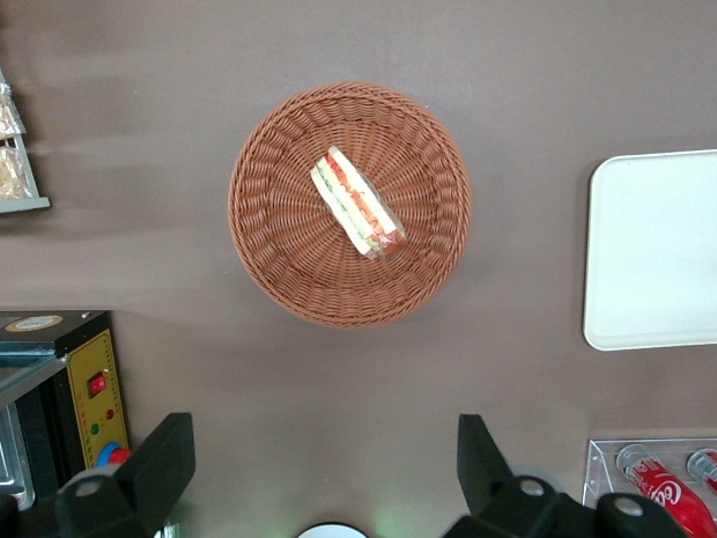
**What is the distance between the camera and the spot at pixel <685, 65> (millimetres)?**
About 547 millimeters

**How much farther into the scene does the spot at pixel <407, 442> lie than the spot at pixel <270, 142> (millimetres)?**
About 130 millimeters

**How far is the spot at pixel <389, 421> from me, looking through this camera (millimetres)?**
About 661 millimeters

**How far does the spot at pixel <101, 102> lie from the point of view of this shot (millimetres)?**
About 571 millimeters

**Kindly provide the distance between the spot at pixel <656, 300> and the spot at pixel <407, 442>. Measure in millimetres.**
About 406 millimeters

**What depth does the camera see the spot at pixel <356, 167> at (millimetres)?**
About 519 millimeters

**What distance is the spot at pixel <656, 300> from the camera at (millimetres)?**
About 612 millimeters

